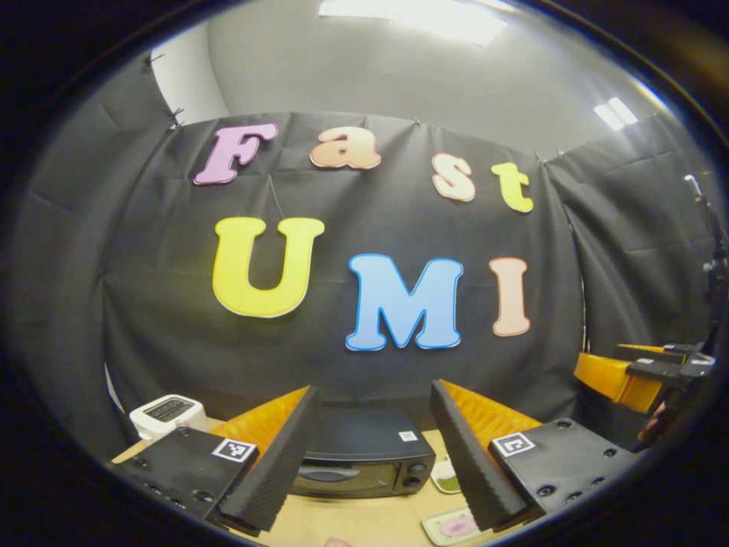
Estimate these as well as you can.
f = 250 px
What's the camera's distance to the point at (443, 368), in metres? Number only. 0.672
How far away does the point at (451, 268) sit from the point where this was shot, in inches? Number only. 28.8
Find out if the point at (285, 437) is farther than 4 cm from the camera yes
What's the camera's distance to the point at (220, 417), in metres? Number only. 0.562
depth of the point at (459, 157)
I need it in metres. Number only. 0.844
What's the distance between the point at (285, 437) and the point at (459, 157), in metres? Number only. 1.075
